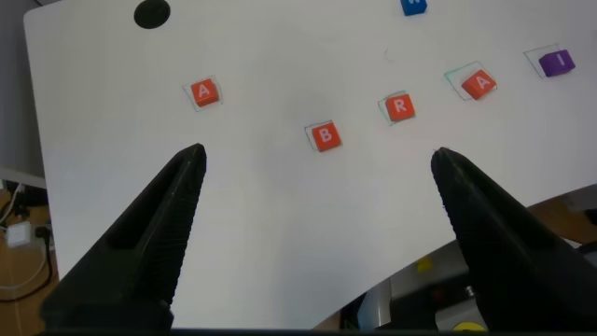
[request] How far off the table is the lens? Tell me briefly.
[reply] The camera is at 387 mm.
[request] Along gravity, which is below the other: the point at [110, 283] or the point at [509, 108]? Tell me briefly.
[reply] It's the point at [509, 108].
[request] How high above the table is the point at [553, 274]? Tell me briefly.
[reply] Its height is 311 mm.
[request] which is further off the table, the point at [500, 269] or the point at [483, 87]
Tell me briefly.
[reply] The point at [500, 269] is higher.
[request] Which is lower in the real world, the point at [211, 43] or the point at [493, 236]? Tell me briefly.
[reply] It's the point at [211, 43].
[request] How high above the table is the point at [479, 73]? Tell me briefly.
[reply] It's 15 mm up.
